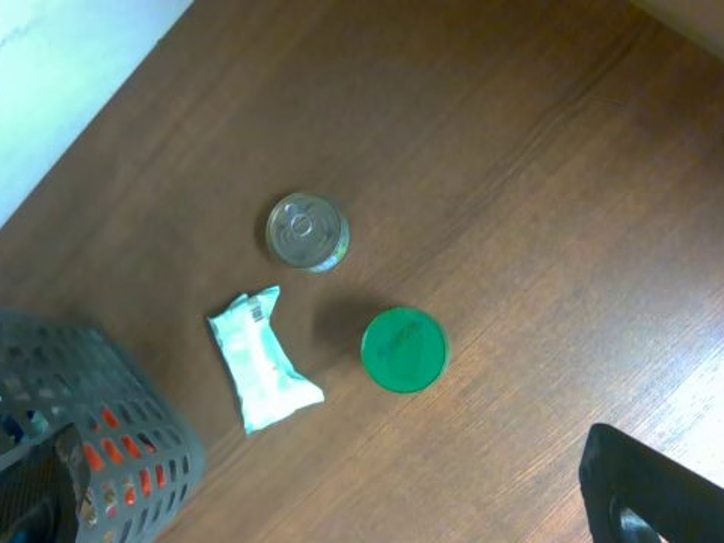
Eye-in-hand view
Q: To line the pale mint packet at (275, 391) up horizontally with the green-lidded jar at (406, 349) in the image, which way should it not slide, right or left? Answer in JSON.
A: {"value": "left"}
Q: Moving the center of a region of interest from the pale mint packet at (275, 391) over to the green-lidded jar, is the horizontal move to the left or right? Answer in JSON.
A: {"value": "right"}
